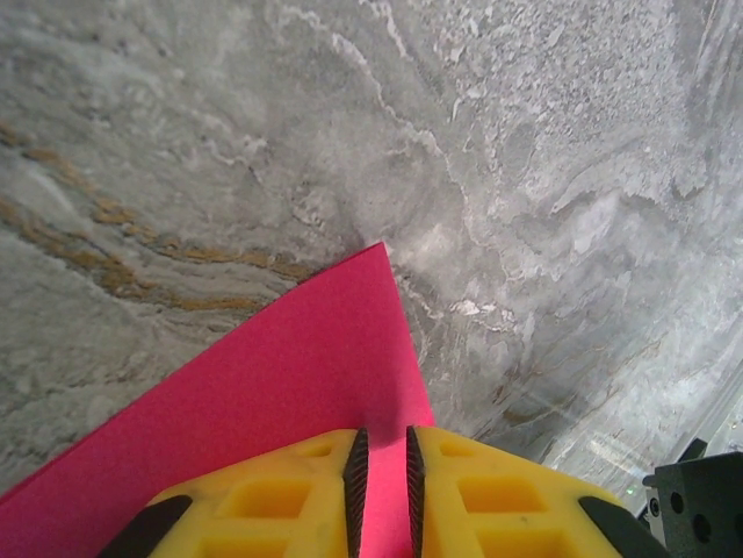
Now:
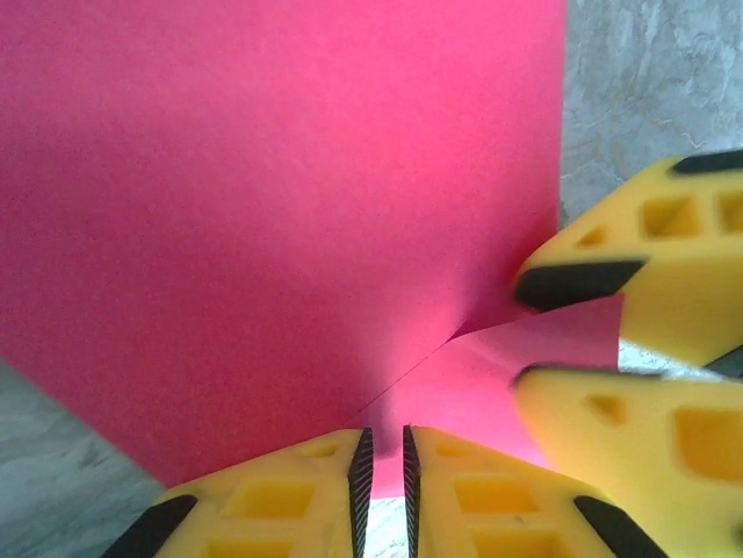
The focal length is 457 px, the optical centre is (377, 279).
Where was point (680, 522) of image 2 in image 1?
out of view
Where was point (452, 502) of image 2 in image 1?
on the gripper
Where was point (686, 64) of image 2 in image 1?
[575, 317]
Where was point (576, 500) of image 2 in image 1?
on the gripper
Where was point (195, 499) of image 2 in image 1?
on the gripper
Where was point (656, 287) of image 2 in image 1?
out of view
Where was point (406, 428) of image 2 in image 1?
on the gripper
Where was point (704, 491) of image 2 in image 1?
out of view
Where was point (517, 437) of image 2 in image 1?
out of view
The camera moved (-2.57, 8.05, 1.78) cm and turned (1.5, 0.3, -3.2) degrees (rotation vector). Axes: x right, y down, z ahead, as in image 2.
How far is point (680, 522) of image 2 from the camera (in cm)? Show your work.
Same point in image 1: out of view, so can't triangulate
Depth ≈ 6.1 cm
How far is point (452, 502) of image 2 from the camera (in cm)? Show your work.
Same point in image 1: it moves with the camera, so can't triangulate
Depth ≈ 6.1 cm
